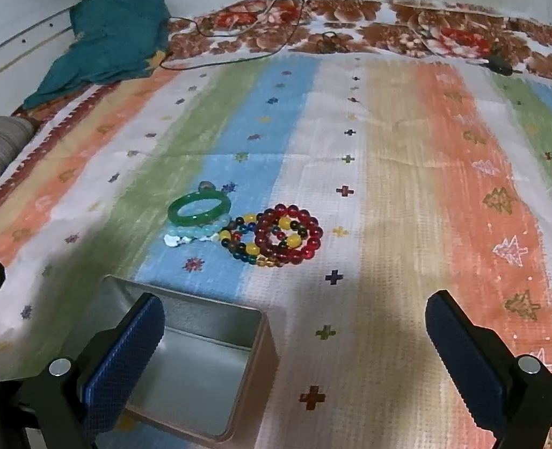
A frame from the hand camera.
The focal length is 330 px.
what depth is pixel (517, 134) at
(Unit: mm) 414
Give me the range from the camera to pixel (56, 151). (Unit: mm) 555
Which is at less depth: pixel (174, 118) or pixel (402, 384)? pixel (402, 384)
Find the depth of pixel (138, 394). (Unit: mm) 233
